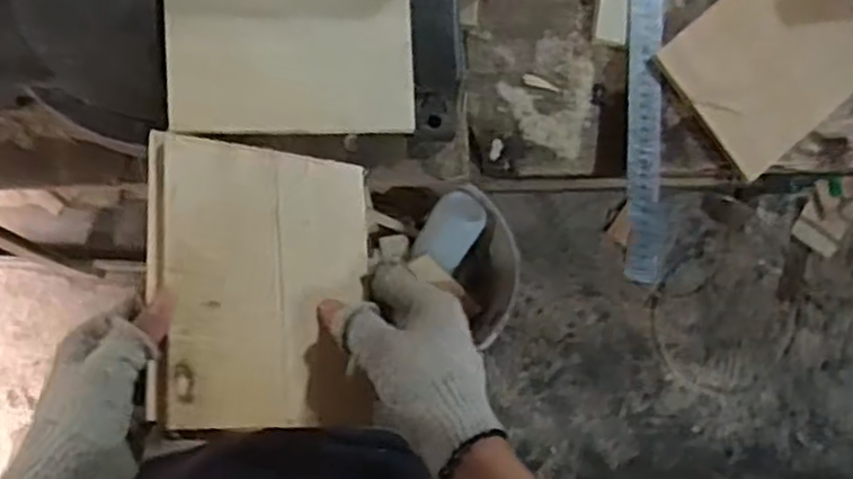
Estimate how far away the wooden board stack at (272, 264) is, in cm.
50.8
